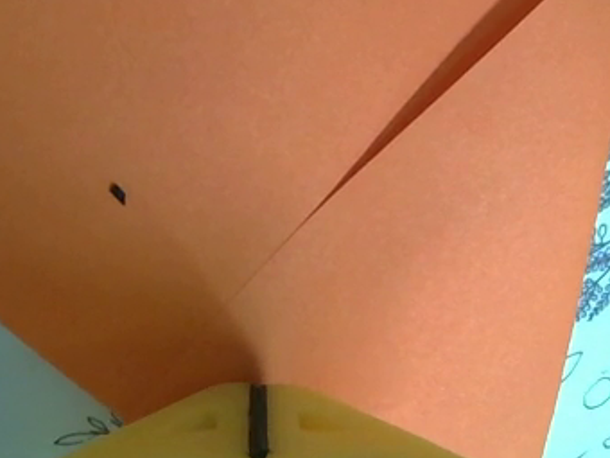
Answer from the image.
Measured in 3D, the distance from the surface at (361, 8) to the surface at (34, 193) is 4.4 cm.
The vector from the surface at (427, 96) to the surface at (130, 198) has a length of 4.0 cm.
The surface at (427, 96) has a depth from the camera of 9.0 cm.
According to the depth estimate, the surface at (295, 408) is 8.5 cm from the camera.
